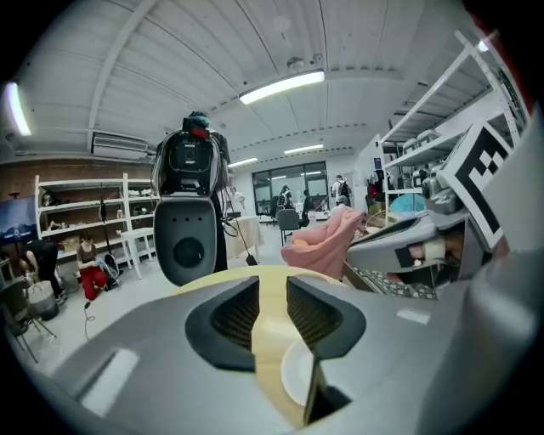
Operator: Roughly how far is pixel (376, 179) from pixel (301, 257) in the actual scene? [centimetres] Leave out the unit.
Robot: 508.4
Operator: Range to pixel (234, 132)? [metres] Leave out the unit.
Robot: 2.924
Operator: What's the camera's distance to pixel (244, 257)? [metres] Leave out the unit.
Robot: 2.310
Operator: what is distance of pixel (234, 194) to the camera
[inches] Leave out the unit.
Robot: 176.4
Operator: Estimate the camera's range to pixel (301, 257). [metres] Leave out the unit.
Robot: 0.999
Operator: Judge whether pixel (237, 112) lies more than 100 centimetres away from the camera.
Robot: Yep.
